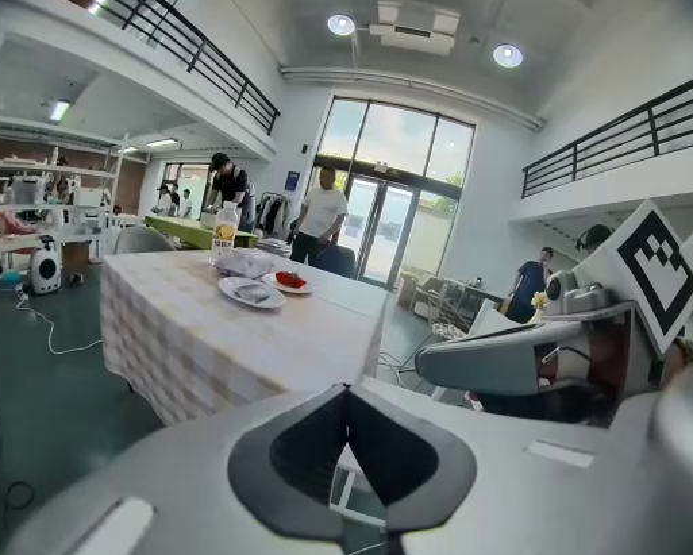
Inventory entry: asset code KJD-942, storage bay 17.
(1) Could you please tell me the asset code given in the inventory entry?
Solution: KJD-942
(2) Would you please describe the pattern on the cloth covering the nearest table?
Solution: The cloth has a pale checked pattern.
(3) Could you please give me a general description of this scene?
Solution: This is a bright, high-ceilinged indoor workspace with tall windows, glass doors and black railings along the upper level. A cloth-covered table with plates and a bottle stands in front of the camera, with robotic equipment nearby. Several people are standing further back in the room.
(4) Does the point at (249, 293) or the red-item plate at (289, 282) sit farther from the camera?
Solution: Farther: the red-item plate
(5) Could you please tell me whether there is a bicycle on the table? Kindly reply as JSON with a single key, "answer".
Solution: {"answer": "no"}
